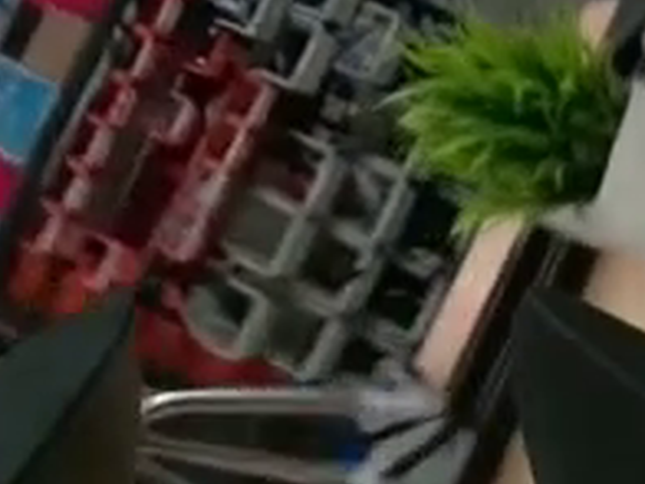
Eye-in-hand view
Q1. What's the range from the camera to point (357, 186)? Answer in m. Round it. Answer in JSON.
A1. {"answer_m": 2.3}

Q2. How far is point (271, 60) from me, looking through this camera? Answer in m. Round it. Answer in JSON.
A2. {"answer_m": 2.2}

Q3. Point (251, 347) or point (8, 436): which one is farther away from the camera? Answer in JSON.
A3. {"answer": "point (251, 347)"}

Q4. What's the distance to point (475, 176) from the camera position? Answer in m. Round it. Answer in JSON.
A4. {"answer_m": 0.5}

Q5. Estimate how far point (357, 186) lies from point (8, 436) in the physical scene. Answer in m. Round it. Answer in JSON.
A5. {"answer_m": 2.2}

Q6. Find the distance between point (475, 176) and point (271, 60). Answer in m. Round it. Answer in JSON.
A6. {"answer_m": 1.8}

